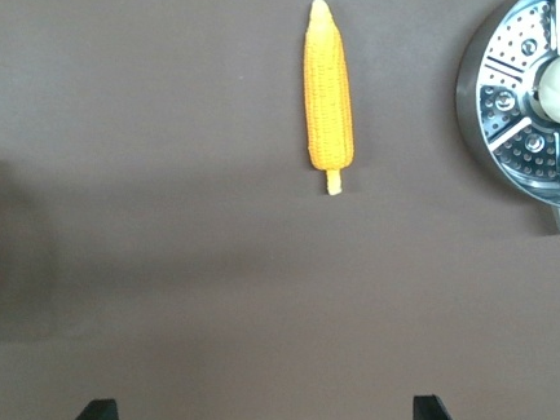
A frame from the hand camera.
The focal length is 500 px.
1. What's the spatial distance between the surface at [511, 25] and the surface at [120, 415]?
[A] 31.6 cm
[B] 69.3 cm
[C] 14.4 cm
[B]
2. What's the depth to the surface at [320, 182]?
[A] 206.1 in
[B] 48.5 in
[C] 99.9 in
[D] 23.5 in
[D]
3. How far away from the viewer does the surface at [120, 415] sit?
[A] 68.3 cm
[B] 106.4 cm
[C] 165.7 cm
[A]
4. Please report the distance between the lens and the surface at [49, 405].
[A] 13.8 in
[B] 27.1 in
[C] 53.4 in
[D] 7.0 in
[B]
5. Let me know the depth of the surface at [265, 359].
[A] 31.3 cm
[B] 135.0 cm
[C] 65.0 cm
[C]
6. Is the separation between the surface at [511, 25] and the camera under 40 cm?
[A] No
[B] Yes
[A]
